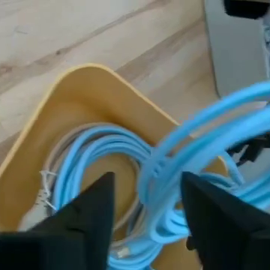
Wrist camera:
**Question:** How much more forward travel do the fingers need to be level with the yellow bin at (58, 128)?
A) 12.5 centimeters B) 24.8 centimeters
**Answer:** A

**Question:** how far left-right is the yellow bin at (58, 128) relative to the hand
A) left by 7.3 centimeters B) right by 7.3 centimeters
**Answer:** A

